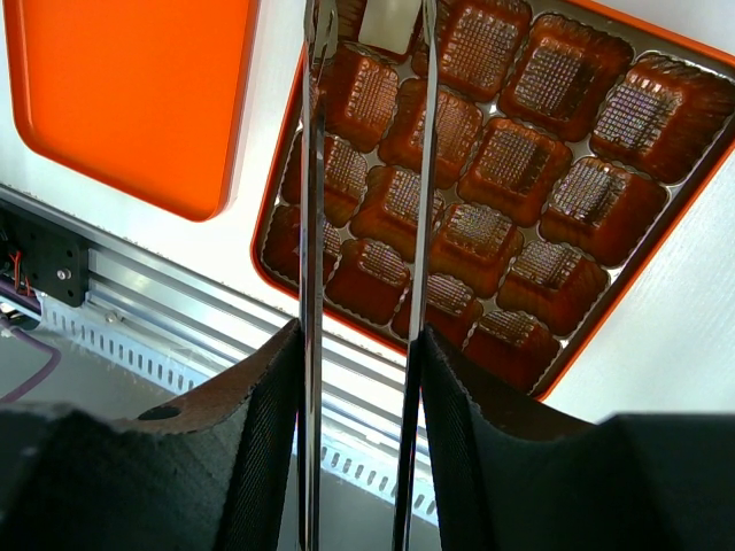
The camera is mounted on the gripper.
Input: Along the gripper's forward direction, how far do the fingertips have left to the orange lid? Reply in plain English.
Output: The orange lid is 214 mm ahead.
Input: Which direction and how far sideways to align the fingertips with the orange lid? Reply in plain English.
Output: My estimate is 164 mm to the left.
